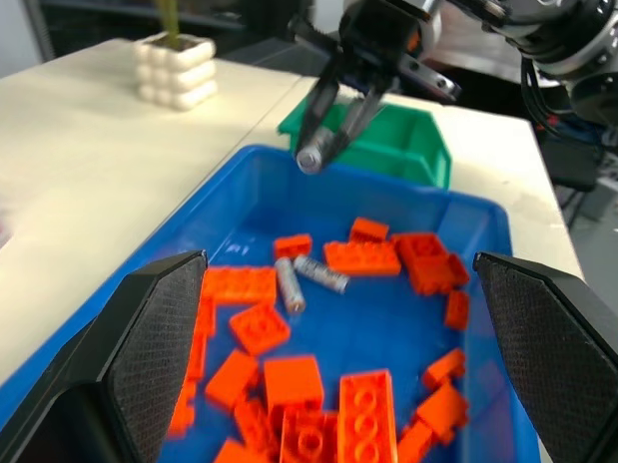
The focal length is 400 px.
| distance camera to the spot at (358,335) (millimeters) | 271 |
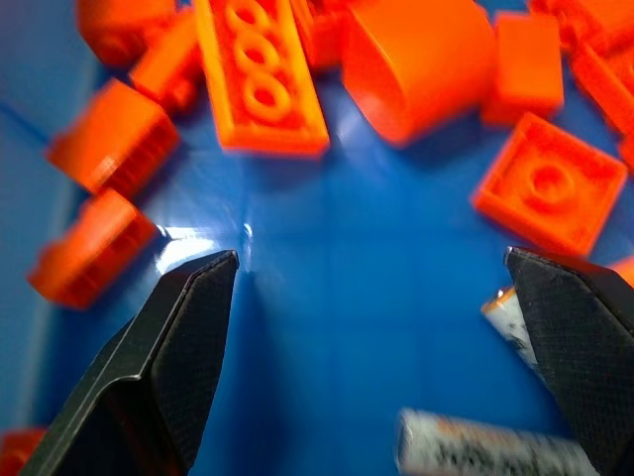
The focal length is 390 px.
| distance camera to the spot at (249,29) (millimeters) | 117 |
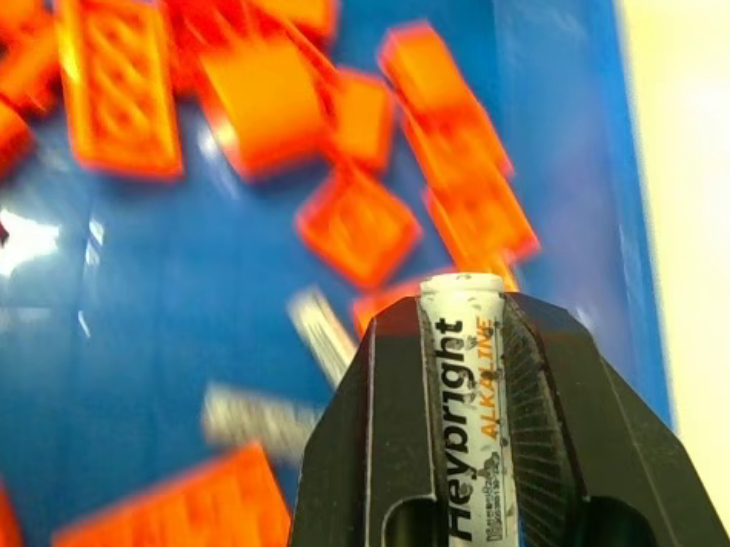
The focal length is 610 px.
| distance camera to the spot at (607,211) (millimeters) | 182 |
